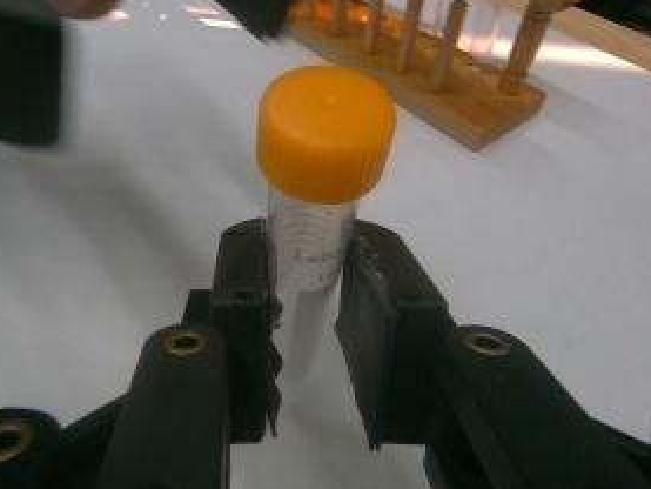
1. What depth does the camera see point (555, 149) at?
Approx. 33.0 centimeters.
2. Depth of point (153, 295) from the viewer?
Approx. 23.1 centimeters.
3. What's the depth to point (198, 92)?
Approx. 33.8 centimeters.
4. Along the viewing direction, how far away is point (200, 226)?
Approx. 26.1 centimeters.
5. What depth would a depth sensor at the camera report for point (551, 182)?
Approx. 30.9 centimeters.
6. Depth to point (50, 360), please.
Approx. 20.5 centimeters.
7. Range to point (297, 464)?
Approx. 19.1 centimeters.
